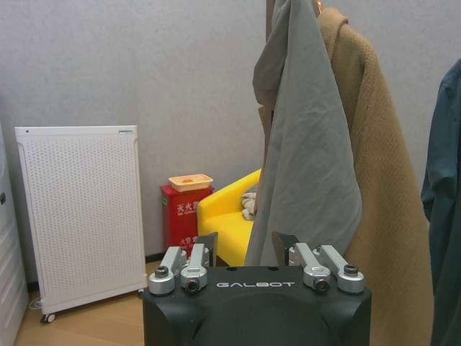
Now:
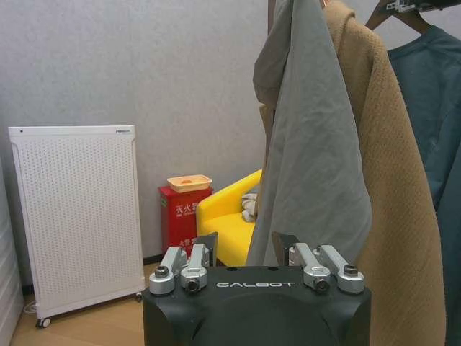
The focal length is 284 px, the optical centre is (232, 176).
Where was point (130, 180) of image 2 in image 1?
[132, 179]
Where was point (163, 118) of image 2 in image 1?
[164, 118]
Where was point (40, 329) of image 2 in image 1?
[45, 325]
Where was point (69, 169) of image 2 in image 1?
[73, 168]
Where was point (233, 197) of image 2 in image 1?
[233, 196]
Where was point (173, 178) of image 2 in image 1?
[174, 177]
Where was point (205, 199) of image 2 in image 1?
[206, 198]
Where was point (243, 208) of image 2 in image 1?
[243, 207]
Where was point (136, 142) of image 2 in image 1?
[138, 142]
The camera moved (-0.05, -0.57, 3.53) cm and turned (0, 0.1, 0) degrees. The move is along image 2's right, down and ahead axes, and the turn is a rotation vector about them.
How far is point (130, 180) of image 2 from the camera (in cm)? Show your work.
Match in image 1: (132, 179)
Lens distortion: small
With the camera's turn undone = (132, 179) rotated by (0, -0.1, 0) degrees = (131, 179)
Disparity in x = 131 - 130 = 1 px, too small to triangulate
Depth ≈ 159.4 cm
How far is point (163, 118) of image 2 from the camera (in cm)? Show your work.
Match in image 1: (164, 118)
Lens distortion: small
With the camera's turn undone = (164, 118) rotated by (0, -0.1, 0) degrees = (163, 118)
Disparity in x = 163 - 163 = 0 px, too small to triangulate
Depth ≈ 201.6 cm
